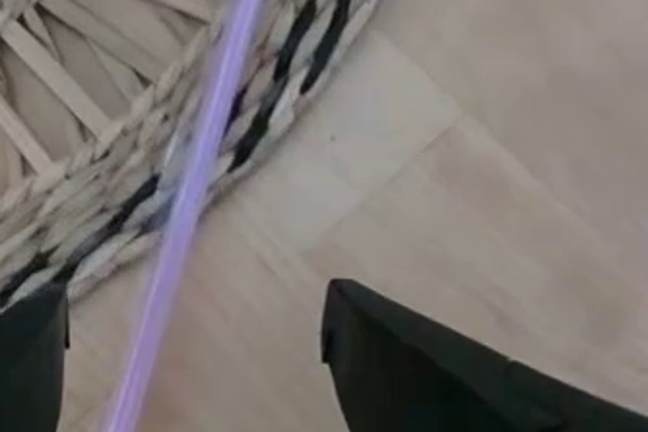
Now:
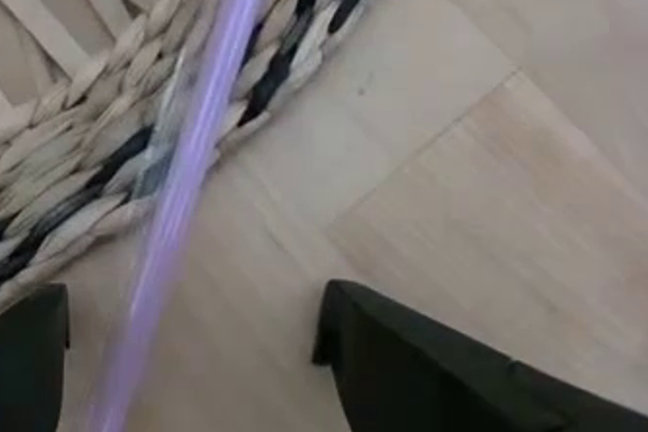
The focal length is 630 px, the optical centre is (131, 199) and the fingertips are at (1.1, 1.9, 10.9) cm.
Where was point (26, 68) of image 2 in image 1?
[62, 132]
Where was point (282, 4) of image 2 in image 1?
[262, 72]
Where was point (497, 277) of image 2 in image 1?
[451, 290]
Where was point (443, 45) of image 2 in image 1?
[399, 97]
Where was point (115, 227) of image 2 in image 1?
[131, 256]
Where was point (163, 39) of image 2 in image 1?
[168, 104]
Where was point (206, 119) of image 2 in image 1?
[201, 167]
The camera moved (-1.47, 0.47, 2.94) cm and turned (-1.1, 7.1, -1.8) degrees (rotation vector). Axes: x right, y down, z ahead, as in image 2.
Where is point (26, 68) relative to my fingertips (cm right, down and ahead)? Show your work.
Same point in image 1: (62, 132)
Lens distortion: small
Without the rotation = (62, 132) rotated by (1.1, -7.1, 1.8) degrees = (-16, 115)
Shift in y = 115 − 68 = 47 px
Pixels from centre = 115 − 199 = -84 px
Depth = (focal length × move down − pixels from centre × move ahead) ÷ shift = (630 × 0.47 − (-84) × 2.94) ÷ 47 = (296.1 − (-246.96)) ÷ 47 = 543.06 ÷ 47 = 11.6 cm
Right of the camera = (x − centre x) × depth ÷ focal length = (26 − 131) × 11.6 ÷ 630 = -1.9 cm
Down from the camera = (y − centre y) × depth ÷ focal length = (68 − 199) × 11.6 ÷ 630 = -2.4 cm
Offset = (right, down, depth) − fingertips = (-1.9, -2.4, 11.6) − (1.1, 1.9, 10.9) = (-3.0, -4.3, 0.7) cm
Would the fingertips close on that exact spot? no
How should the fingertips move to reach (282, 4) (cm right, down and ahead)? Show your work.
Same point in image 1: (262, 72)
Lens distortion: small
Without the rotation = (262, 72) rotated by (1.1, -7.1, 1.8) degrees = (187, 65)
Shift in x = 187 − 282 = -95 px
Pixels from centre = 187 − 131 = 56 px
Depth = (focal length × move right − pixels from centre × move ahead) ÷ shift = (630 × (-1.47) − 56 × 2.94) ÷ (-95) = (-926.1 − 164.64) ÷ (-95) = -1090.74 ÷ (-95) = 11.5 cm
Right of the camera = (x − centre x) × depth ÷ focal length = (282 − 131) × 11.5 ÷ 630 = 2.8 cm
Down from the camera = (y − centre y) × depth ÷ focal length = (4 − 199) × 11.5 ÷ 630 = -3.6 cm
Offset = (right, down, depth) − fingertips = (2.8, -3.6, 11.5) − (1.1, 1.9, 10.9) = (1.7, -5.5, 0.6) cm
Would the fingertips close on that exact spot? no
